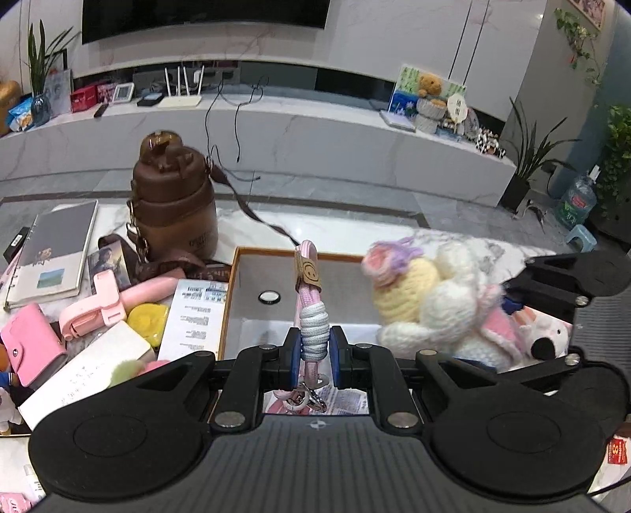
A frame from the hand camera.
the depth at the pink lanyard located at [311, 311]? 5.3 inches
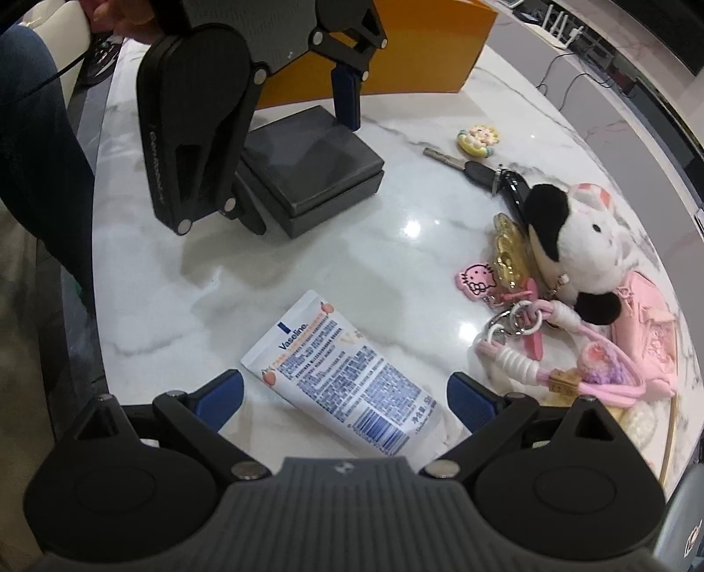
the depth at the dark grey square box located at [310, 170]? 7.1 inches
